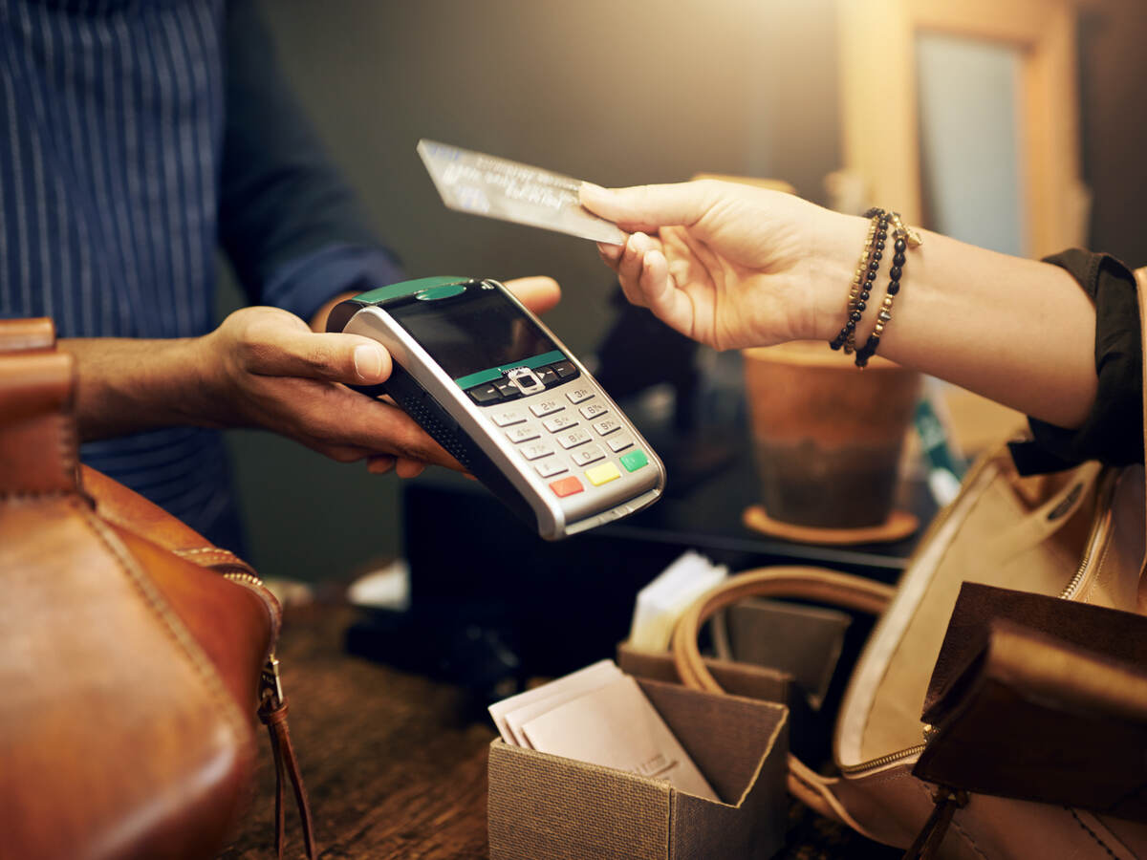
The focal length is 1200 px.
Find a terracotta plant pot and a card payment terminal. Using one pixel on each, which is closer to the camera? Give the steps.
Terracotta plant pot: at (828, 434), depth ≈ 73.5 cm
Card payment terminal: at (506, 401), depth ≈ 49.5 cm
Comparison: 49.5 < 73.5
Closer to the camera: card payment terminal
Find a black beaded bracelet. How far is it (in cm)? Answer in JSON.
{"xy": [893, 287], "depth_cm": 53.7}
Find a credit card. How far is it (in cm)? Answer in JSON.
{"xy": [511, 193], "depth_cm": 52.5}
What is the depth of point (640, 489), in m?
0.50
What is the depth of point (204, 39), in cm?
81.0
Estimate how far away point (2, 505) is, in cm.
37.1
